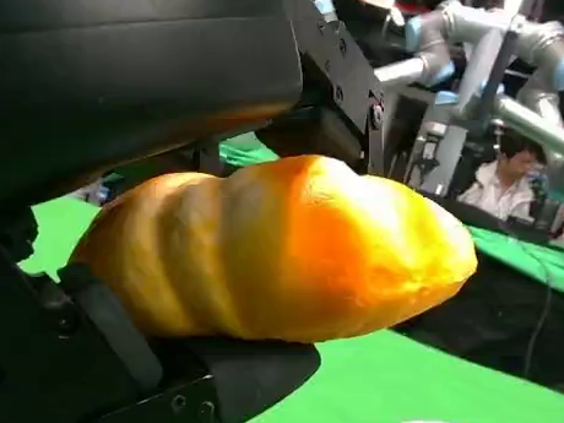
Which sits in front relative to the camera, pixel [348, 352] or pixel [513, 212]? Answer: Pixel [348, 352].
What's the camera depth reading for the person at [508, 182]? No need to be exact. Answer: 286 centimeters.
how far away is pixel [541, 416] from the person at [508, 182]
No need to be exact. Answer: 272 centimeters.
